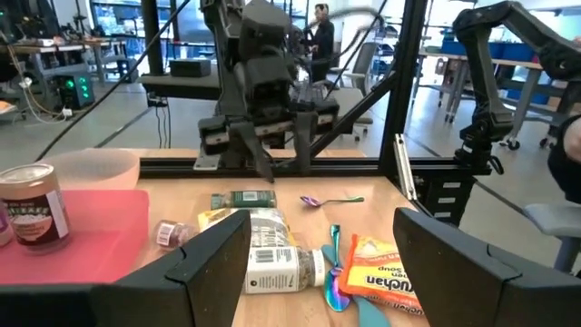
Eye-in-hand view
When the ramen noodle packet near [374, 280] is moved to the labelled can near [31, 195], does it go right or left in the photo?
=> left
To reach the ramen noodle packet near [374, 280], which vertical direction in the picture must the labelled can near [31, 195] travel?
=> down
